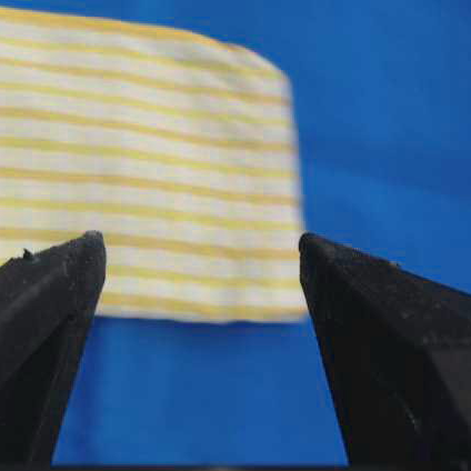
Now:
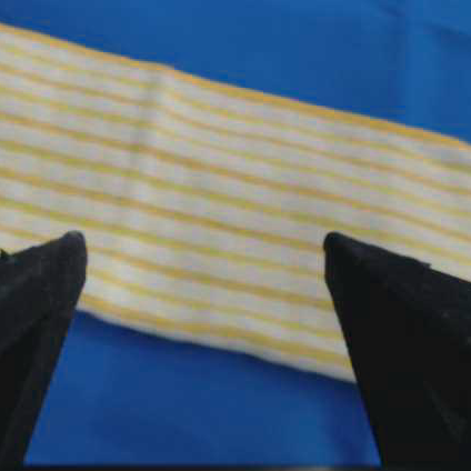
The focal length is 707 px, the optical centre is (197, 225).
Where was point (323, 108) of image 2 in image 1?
[35, 12]
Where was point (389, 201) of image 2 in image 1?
[116, 112]
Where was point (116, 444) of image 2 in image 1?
out of view
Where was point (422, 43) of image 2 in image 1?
out of view
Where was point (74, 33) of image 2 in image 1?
out of view
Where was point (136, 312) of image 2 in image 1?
out of view
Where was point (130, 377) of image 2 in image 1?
out of view
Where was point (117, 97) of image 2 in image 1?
out of view
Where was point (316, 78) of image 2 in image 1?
out of view
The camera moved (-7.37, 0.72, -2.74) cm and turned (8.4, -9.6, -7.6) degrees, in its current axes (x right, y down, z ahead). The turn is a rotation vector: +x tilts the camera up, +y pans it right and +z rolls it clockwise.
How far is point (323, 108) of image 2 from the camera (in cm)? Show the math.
Match in image 1: (35, 12)
Lens distortion: small
With the camera's turn undone = (35, 12) rotated by (-8.4, 9.6, 7.6) degrees = (180, 113)
Shift in x = 180 − 323 = -143 px
Pixels from centre = 180 − 197 = -17 px
Depth = (focal length × move right − pixels from centre × move ahead) / shift = (707 × (-7.37) − (-17) × (-2.74)) / (-143) = (-5210.59 − 46.58) / (-143) = -5257.17 / (-143) = 36.8 cm
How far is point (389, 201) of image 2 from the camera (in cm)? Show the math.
Match in image 1: (116, 112)
Lens distortion: small
With the camera's turn undone = (116, 112) rotated by (-8.4, 9.6, 7.6) degrees = (244, 215)
Shift in x = 244 − 389 = -145 px
Pixels from centre = 244 − 197 = 47 px
Depth = (focal length × move right − pixels from centre × move ahead) / shift = (707 × (-7.37) − 47 × (-2.74)) / (-145) = (-5210.59 − (-128.78)) / (-145) = -5081.81 / (-145) = 35.0 cm
